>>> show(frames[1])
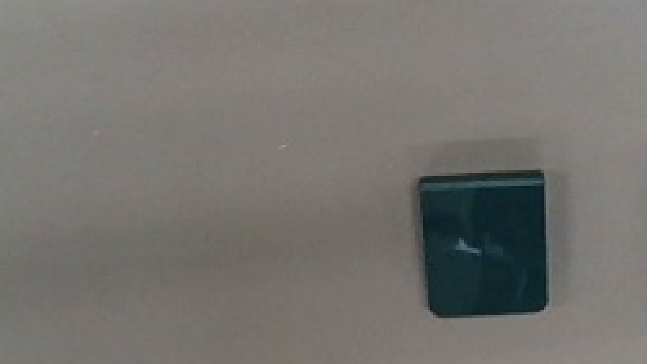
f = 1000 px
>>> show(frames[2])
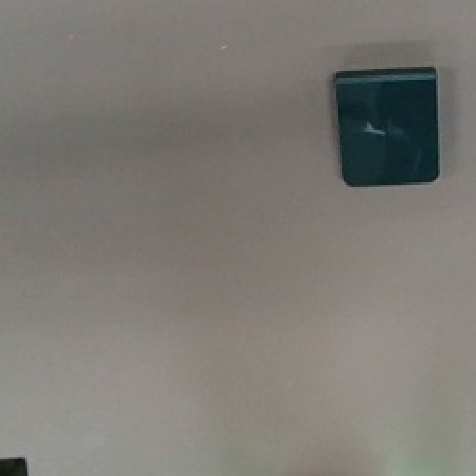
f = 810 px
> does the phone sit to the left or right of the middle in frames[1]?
right
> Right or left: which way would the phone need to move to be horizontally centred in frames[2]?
left
